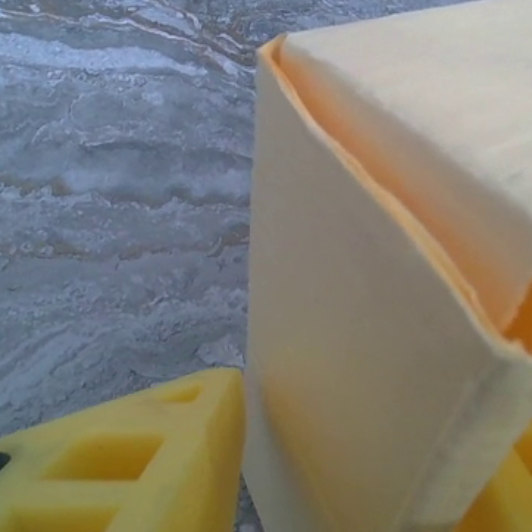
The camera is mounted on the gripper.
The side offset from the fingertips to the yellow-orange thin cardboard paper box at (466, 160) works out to 10 millimetres to the right.
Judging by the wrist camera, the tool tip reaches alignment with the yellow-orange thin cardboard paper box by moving up.
